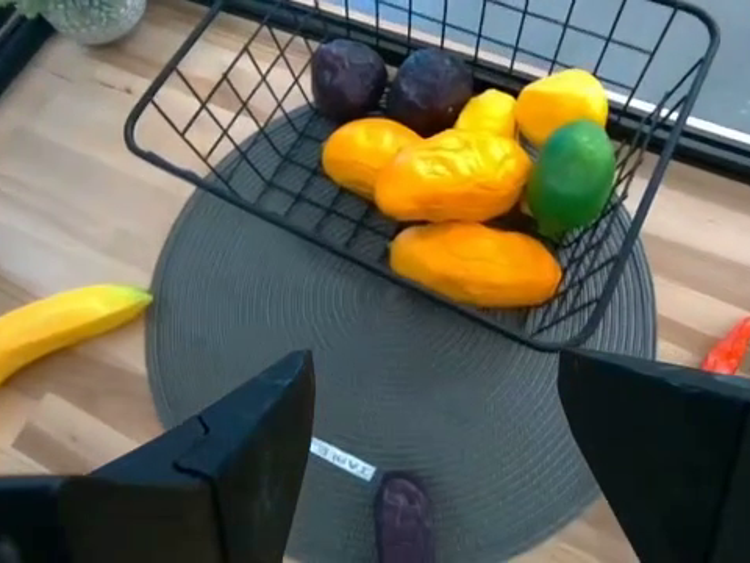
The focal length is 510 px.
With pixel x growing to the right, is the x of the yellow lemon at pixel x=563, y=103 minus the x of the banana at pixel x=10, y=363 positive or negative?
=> positive
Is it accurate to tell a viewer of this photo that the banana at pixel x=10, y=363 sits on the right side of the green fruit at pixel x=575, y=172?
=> no
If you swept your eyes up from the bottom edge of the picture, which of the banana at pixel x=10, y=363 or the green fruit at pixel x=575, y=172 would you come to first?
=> the banana
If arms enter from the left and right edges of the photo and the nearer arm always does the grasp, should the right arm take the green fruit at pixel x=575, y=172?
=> yes
